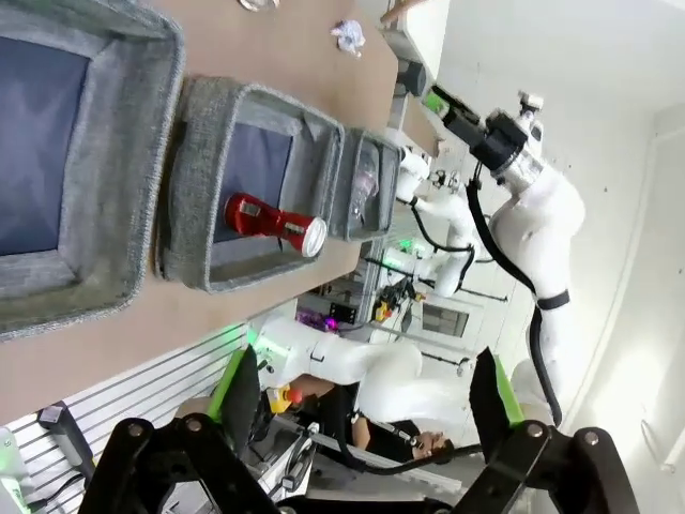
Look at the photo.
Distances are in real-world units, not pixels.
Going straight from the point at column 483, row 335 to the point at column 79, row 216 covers 138.4 inches.
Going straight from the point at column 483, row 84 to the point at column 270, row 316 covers 129.8 inches.
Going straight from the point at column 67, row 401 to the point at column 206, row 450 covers 20.9 inches.
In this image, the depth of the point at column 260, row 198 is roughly 21.5 inches.
